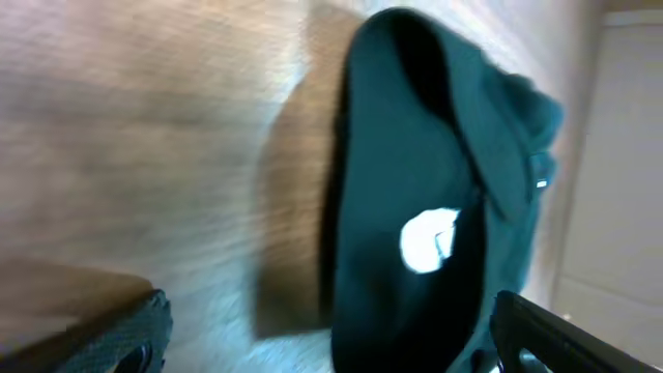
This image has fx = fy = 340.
Give me the range from the camera to the spot at (345,214). Answer in millimeters. Leave out the unit.
Answer: 134
Give me the range from the camera to the spot at (357,244). Answer in millimeters. Leave out the unit.
Answer: 137
Give me the range from the camera to the spot at (622,169). Answer in millimeters. Leave out the unit.
Answer: 792
